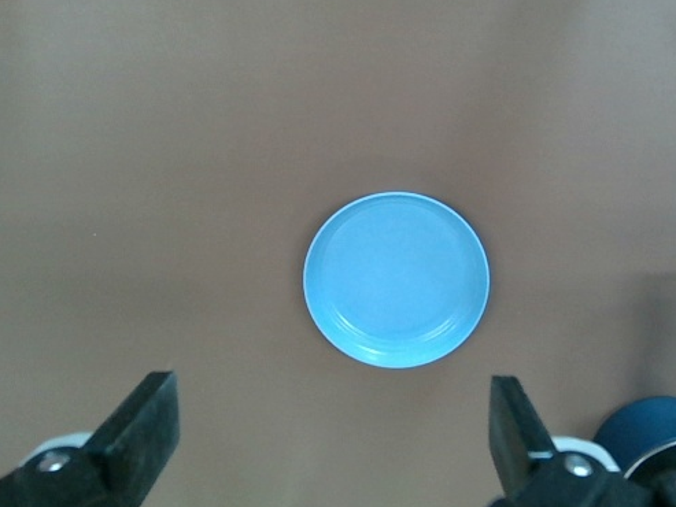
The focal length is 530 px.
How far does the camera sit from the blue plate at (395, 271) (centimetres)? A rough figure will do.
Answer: 59 centimetres.
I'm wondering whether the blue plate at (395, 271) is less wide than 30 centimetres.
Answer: Yes.
